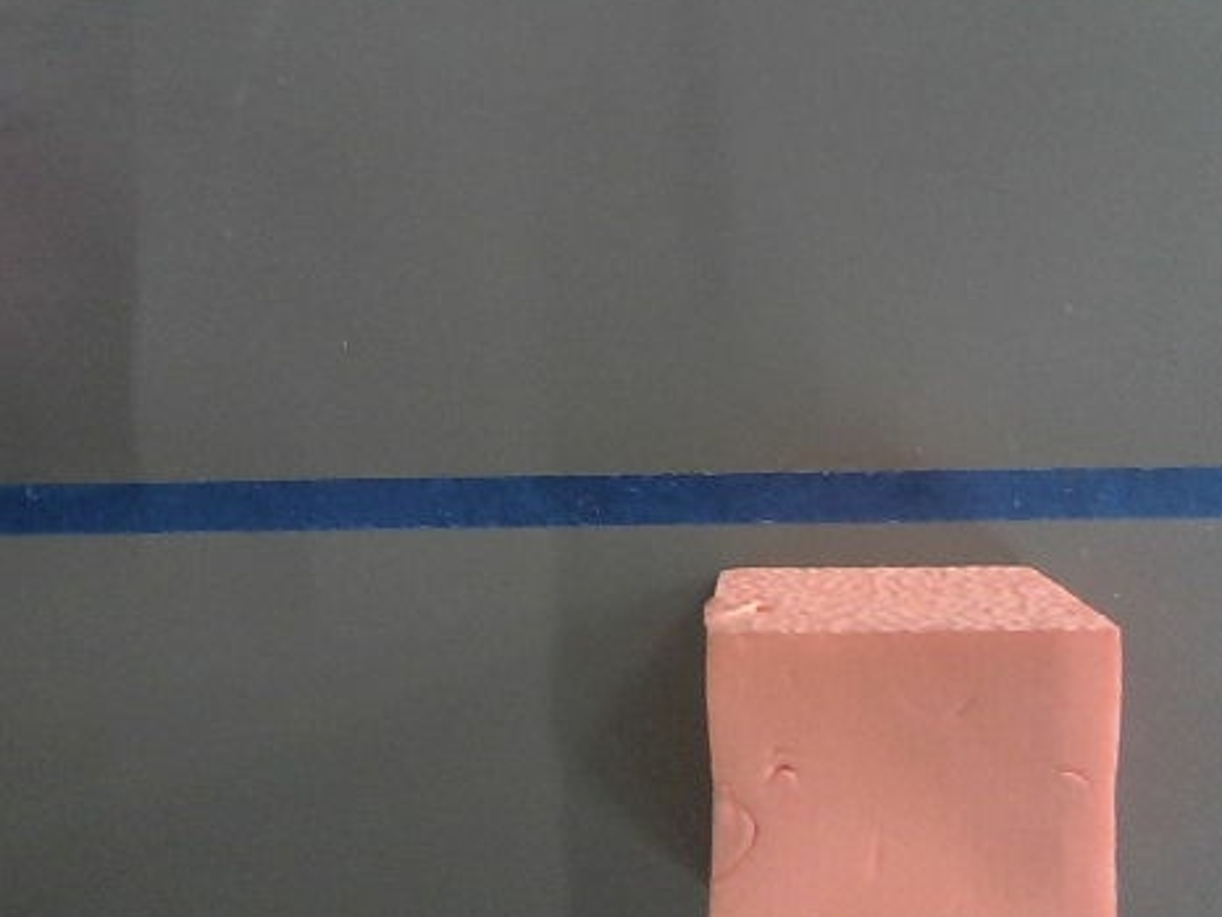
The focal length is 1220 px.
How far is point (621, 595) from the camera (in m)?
0.233
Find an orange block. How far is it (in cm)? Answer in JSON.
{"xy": [918, 721], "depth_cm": 17.5}
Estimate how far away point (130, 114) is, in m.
0.240
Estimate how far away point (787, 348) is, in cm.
23.6
